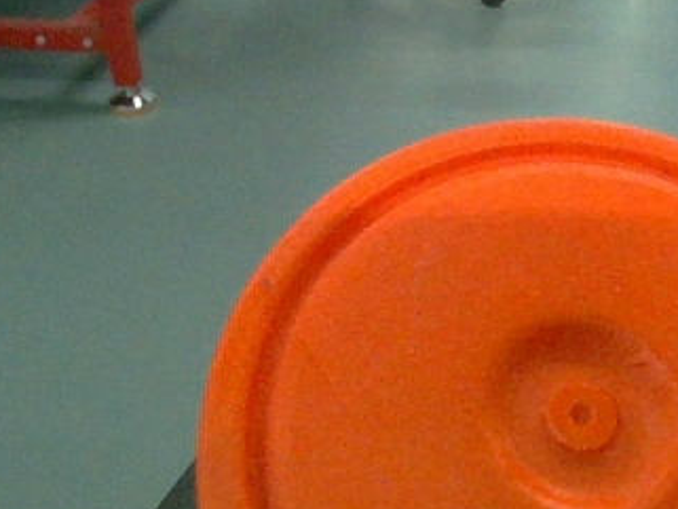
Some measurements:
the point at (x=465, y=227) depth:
6.5 cm
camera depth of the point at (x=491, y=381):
6.5 cm
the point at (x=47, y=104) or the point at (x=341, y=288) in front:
the point at (x=341, y=288)
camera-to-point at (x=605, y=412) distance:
6.4 cm
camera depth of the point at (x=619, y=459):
6.4 cm
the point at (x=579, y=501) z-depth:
6.4 cm
